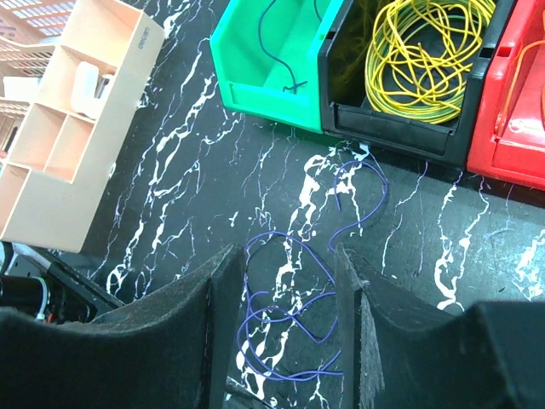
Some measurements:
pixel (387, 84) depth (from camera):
0.321 meters.
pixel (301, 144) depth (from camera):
0.358 meters.
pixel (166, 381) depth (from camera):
0.067 meters.
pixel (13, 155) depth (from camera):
0.463 meters.
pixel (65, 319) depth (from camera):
0.463 meters.
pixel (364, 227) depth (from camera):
0.300 meters.
